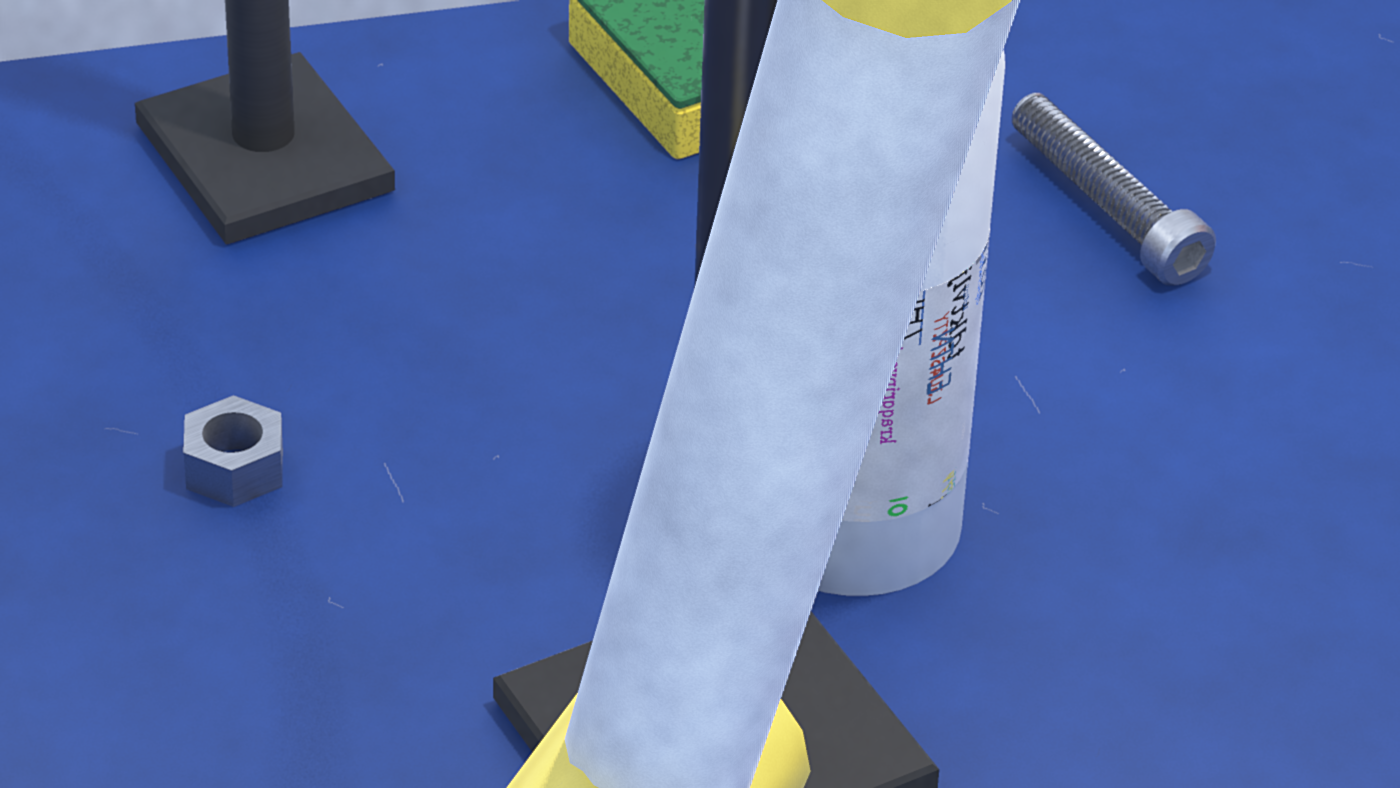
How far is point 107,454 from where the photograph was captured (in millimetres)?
1750

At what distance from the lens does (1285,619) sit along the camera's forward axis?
5.570 feet

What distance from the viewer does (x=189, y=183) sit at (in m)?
1.87

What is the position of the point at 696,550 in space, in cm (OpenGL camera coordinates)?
(-0.1, -4.5, -125.7)

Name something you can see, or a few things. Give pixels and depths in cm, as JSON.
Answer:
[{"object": "bolt", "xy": [1118, 193], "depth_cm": 185.7}]

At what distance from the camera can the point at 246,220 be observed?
6.052ft

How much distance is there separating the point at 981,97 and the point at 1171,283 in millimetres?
713

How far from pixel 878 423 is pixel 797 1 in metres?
0.53

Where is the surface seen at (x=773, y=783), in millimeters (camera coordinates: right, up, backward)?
(23, -125, -1384)

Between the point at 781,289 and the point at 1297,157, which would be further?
the point at 1297,157

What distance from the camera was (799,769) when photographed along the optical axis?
55.09 inches

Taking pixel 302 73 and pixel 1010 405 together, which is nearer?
pixel 1010 405

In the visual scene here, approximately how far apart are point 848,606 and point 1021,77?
35.3 centimetres

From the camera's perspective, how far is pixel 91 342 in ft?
5.91

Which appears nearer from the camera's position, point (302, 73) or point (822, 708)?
point (822, 708)

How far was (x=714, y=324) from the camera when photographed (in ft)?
3.95

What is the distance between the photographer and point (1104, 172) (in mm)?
1866

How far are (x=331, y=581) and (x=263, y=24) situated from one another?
267mm
